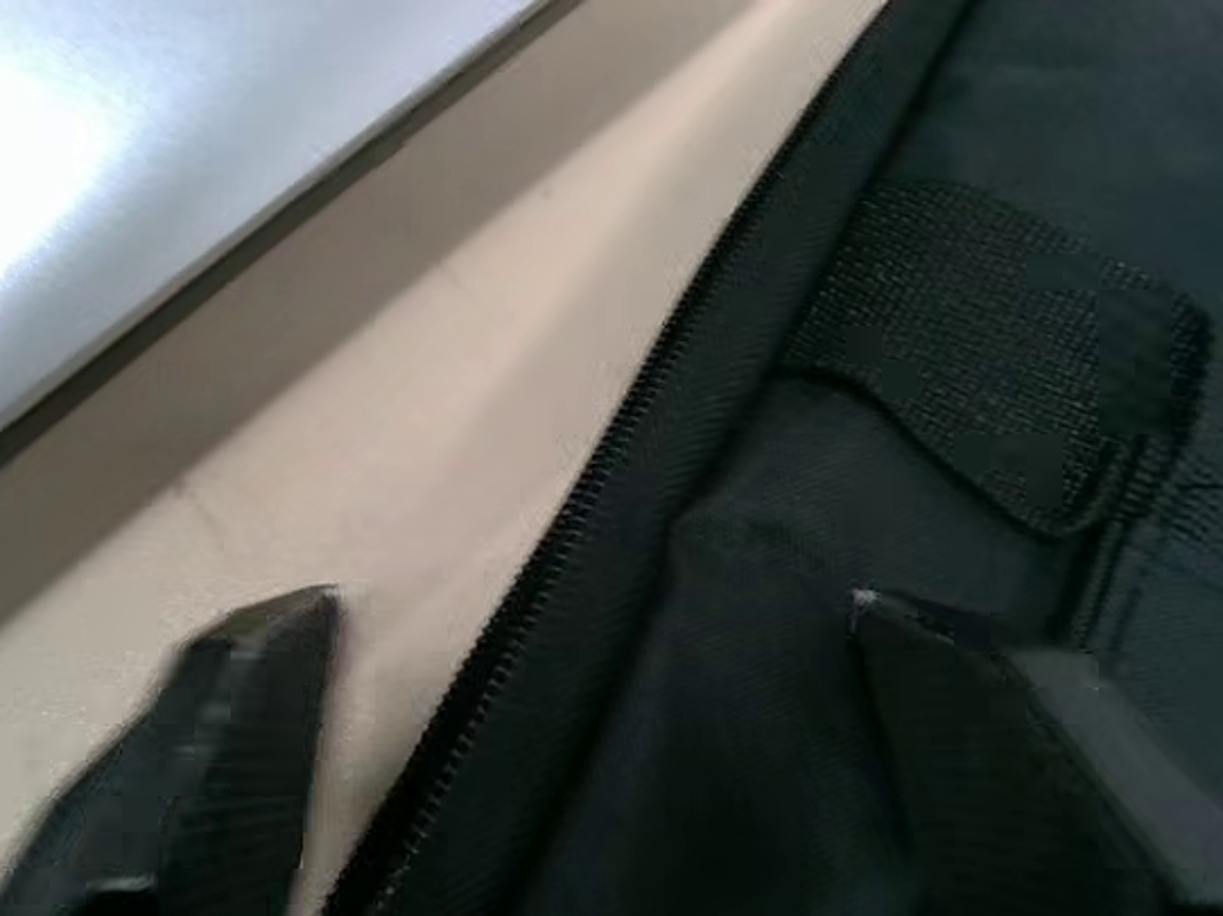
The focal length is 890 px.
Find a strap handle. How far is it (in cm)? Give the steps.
Position in the image: (1018, 340)
Edge pixels: (836, 260), (1171, 452)
Apparent size = √((1171 − 836)² + (452 − 260)²) = 386 px
Actual size ≈ 5.2 cm
Distance from the camera = focal length × actual size ÷ apparent size = 890 × 5.2 ÷ 386 = 12.0 cm
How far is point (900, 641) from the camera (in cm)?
8.9
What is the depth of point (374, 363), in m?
0.12
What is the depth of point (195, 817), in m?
0.07
